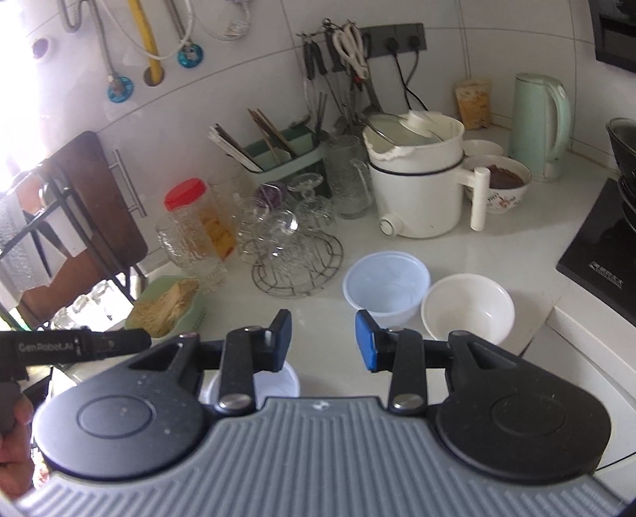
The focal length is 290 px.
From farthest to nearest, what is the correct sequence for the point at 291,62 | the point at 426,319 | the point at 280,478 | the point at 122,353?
the point at 291,62 > the point at 426,319 > the point at 122,353 > the point at 280,478

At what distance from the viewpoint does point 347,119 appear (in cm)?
64.2

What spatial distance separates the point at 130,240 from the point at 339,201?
0.442m

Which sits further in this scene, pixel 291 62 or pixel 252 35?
pixel 291 62

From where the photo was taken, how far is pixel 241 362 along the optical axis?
0.072 metres

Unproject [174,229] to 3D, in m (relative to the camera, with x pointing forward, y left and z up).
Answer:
(0.492, 0.270, 0.026)

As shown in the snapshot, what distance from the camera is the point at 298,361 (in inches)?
14.91

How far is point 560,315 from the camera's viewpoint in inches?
12.29

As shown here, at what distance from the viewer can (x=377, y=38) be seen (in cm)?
62.4

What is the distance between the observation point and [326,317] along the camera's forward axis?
1.401ft

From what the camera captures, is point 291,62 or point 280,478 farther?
point 291,62

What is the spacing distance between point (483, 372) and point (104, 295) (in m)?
0.656

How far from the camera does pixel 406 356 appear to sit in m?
0.076

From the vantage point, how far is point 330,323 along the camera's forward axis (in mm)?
419

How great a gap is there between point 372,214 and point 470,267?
24.1cm

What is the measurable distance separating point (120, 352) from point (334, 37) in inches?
22.99

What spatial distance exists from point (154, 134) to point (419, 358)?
62.4 cm

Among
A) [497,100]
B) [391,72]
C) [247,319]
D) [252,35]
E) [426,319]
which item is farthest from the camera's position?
[497,100]

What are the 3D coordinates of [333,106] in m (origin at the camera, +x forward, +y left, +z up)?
(0.629, -0.028, 0.318)

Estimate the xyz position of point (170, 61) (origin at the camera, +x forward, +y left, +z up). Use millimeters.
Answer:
(451, 305, 368)

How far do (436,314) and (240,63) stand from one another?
60.0cm

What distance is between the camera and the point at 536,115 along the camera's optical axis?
479mm

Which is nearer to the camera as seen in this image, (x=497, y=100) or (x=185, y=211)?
(x=185, y=211)
